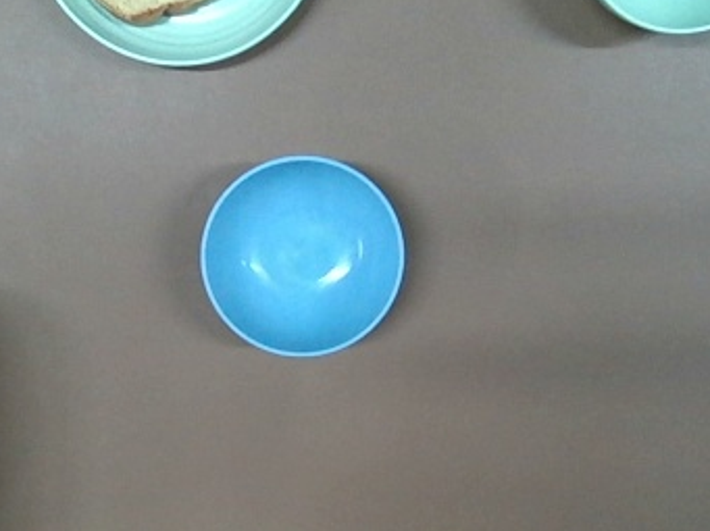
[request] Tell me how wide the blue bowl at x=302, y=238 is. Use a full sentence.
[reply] The blue bowl at x=302, y=238 measures 13.9 centimeters across.
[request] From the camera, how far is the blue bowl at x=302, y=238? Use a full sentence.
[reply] The depth of the blue bowl at x=302, y=238 is 58.3 centimeters.
